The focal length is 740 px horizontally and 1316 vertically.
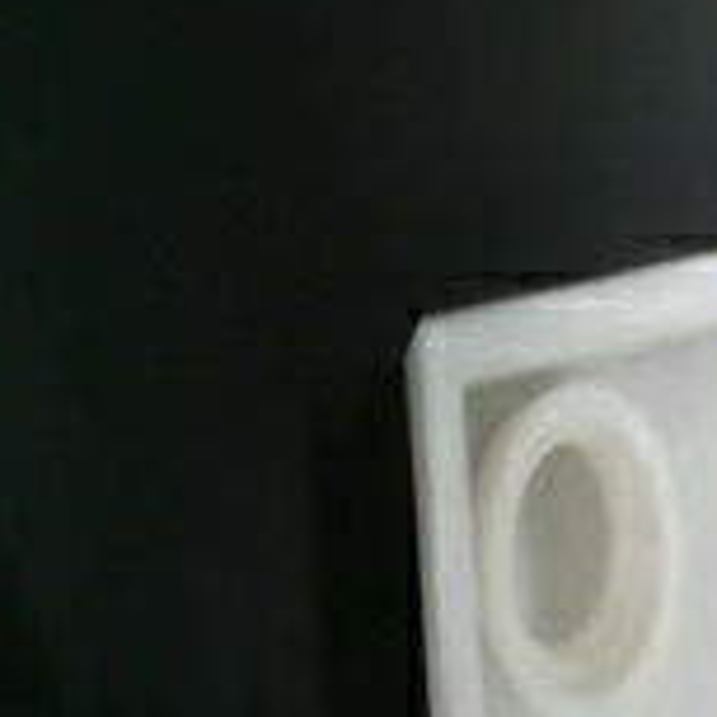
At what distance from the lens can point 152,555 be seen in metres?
0.151

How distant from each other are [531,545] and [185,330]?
0.245 ft

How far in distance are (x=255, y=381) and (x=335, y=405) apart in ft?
0.054

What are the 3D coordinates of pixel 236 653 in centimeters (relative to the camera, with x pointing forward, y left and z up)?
(15.0, 2.4, -3.3)

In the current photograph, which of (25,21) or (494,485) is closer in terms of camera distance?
(494,485)

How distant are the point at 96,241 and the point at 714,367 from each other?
0.128 m

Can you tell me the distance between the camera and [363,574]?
15.0 cm

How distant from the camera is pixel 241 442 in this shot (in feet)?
0.500

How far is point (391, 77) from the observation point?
156 millimetres

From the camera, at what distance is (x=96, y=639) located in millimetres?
151

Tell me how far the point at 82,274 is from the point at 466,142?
8.0 centimetres

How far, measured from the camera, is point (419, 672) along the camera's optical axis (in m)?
0.149

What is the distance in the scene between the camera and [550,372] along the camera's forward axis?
5.92 inches

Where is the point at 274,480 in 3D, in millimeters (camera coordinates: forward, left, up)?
(152, 17, -14)

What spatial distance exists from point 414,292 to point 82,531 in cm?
7.2

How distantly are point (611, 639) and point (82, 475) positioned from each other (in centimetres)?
10.7

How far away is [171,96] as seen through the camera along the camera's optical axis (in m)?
0.156

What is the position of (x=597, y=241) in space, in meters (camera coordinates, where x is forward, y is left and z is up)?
(0.153, -0.050, 0.014)

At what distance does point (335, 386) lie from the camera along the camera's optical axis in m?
0.153
